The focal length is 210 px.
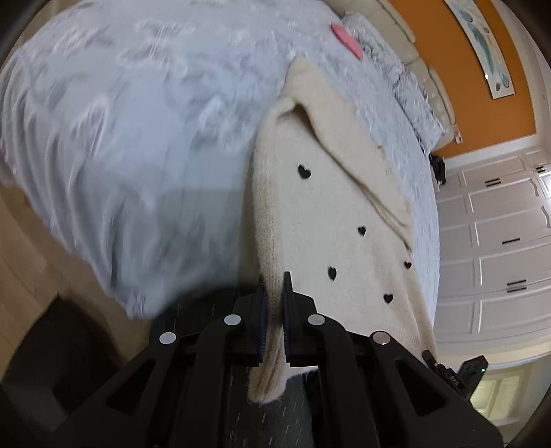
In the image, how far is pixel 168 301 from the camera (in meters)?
0.17

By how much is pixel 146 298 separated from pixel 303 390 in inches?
8.57

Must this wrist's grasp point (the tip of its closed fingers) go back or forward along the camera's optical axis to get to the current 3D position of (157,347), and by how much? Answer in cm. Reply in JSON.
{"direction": "back", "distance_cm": 7.6}

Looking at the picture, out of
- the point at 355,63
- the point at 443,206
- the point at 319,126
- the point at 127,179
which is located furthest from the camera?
the point at 443,206

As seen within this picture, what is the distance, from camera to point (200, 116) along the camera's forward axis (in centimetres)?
20.3

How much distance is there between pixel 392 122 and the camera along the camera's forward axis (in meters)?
0.80

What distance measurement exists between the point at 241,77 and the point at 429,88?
2023 mm

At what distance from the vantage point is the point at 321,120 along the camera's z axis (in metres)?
0.31

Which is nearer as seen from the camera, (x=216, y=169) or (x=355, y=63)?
(x=216, y=169)

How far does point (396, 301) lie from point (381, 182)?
0.837 ft

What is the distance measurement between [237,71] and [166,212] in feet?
0.75

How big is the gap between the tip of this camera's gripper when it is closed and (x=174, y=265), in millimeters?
100

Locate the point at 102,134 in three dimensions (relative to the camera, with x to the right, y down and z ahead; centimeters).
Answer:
(-15.8, -8.2, 13.3)

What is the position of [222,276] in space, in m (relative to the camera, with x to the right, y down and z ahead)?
(-0.051, 0.051, 0.199)

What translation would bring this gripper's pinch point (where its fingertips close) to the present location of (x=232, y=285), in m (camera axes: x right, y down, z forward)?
(-0.042, 0.026, 0.074)

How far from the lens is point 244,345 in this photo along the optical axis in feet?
0.22

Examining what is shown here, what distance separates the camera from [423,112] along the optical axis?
120.1 centimetres

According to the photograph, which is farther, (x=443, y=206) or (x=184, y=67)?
(x=443, y=206)

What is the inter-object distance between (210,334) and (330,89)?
493 millimetres

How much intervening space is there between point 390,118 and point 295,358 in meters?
1.07

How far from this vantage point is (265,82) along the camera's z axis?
0.28 m

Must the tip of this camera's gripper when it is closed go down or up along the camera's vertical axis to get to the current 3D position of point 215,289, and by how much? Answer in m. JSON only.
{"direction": "down", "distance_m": 0.029}

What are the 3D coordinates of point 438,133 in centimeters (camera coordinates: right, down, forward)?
(143.1, -79.3, 132.6)

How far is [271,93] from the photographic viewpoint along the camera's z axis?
0.931 ft

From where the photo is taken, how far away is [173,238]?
17.3 cm

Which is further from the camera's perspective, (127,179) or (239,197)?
(239,197)

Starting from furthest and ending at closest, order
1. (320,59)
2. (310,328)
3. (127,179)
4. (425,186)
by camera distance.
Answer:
(425,186) > (320,59) > (127,179) > (310,328)
